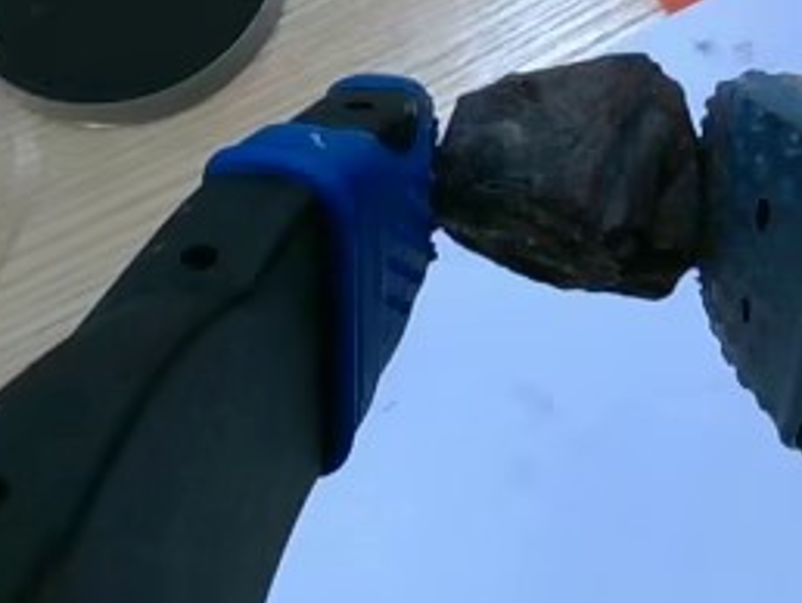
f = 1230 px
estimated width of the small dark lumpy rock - 30 mm
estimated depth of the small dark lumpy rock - 134 mm
